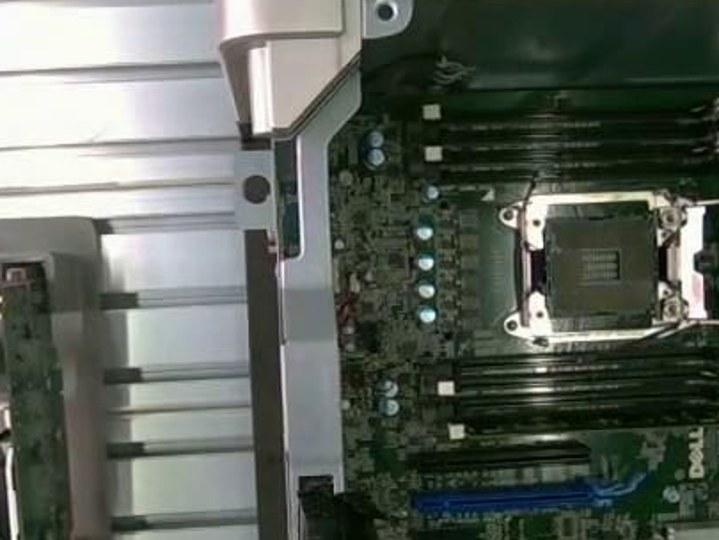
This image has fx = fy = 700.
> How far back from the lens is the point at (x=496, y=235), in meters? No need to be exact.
about 0.36 m
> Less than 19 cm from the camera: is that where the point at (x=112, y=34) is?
no
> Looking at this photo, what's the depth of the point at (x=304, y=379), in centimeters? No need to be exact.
about 20 cm
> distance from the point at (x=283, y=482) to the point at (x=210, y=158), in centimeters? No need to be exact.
about 17 cm
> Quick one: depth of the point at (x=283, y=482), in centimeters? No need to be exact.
about 35 cm
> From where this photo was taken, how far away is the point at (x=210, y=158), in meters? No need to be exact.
about 0.36 m
